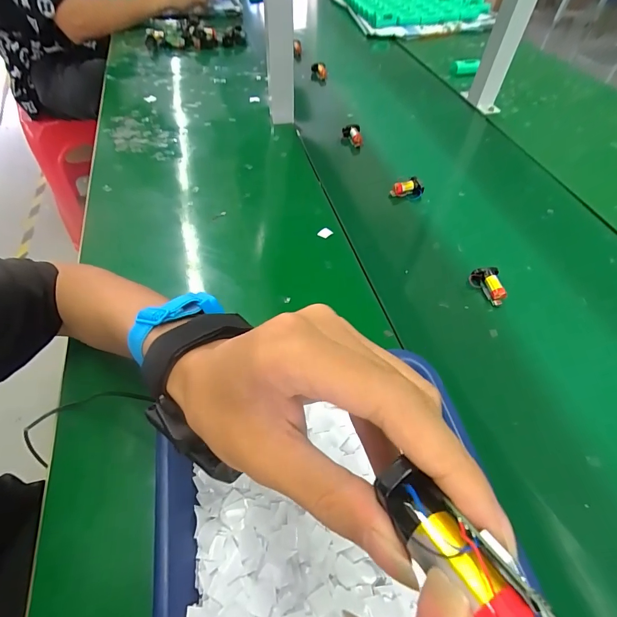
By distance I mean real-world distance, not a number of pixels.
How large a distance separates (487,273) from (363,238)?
59.2cm

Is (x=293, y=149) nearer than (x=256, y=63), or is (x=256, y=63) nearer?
(x=293, y=149)

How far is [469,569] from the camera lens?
8.7cm

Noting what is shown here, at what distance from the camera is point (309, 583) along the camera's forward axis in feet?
0.820

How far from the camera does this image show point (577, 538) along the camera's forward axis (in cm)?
35.6

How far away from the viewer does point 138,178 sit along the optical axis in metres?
0.549

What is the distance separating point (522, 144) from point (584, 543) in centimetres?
71.2

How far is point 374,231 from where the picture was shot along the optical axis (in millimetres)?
1002

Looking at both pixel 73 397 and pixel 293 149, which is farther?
pixel 293 149

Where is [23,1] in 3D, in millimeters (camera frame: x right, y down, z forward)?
(-663, -714, 837)

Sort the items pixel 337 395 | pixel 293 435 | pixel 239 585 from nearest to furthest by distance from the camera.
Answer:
pixel 337 395 → pixel 293 435 → pixel 239 585

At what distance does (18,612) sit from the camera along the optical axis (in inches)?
9.99

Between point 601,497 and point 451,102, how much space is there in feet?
2.663

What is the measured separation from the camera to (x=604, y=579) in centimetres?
33.2

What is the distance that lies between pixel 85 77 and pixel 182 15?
1.198 ft

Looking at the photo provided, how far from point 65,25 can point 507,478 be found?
131.1 cm

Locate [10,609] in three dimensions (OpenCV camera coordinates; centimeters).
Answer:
(-20.9, 21.1, 25.2)

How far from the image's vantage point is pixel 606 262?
0.508 metres

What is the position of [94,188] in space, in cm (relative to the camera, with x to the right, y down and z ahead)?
(-30.8, -17.4, 51.9)

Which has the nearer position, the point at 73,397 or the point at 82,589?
the point at 82,589

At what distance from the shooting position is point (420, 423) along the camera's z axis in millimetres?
99

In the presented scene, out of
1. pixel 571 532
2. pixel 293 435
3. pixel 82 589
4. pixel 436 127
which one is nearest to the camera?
pixel 293 435

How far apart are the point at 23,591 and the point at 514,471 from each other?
1.485ft
